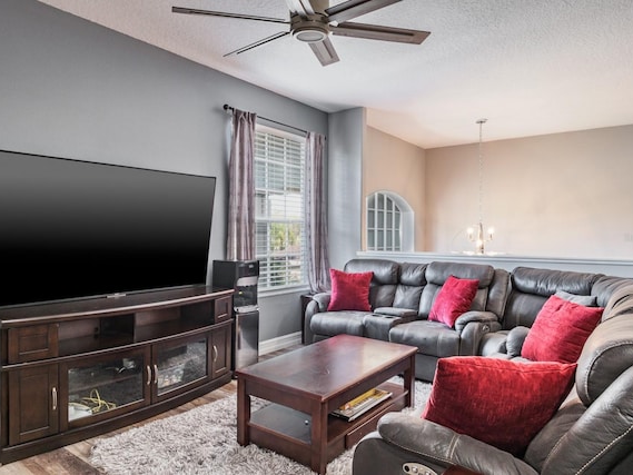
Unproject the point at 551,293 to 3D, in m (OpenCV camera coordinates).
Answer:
(2.06, 0.49, 3.78)

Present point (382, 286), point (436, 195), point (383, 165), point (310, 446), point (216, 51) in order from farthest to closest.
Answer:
point (436, 195)
point (383, 165)
point (382, 286)
point (216, 51)
point (310, 446)

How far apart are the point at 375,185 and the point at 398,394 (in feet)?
12.9

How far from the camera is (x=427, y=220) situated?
8054 millimetres

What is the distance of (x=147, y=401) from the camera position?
3.04m

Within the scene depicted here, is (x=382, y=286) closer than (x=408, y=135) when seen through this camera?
Yes

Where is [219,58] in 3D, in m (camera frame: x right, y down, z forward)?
(-0.91, -1.67, 3.98)

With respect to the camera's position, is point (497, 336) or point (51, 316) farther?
point (497, 336)

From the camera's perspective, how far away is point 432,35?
344 cm

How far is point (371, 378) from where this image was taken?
266 centimetres

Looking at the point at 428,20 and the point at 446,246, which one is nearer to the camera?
the point at 428,20

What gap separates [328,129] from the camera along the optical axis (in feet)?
19.2

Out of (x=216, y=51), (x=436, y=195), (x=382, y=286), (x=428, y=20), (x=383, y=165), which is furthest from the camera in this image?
(x=436, y=195)

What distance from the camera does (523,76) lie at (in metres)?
4.35

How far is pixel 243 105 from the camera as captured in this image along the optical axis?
4.58m

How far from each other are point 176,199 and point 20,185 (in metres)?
1.17

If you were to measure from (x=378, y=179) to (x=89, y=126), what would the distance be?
4.26 metres

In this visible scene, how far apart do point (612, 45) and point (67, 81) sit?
14.4ft

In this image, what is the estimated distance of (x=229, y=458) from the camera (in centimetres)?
246

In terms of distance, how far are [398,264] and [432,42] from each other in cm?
233

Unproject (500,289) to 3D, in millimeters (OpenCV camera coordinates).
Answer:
(1749, 498, 4096)

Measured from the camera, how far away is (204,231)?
3905 mm

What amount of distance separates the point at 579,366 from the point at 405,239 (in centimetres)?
639
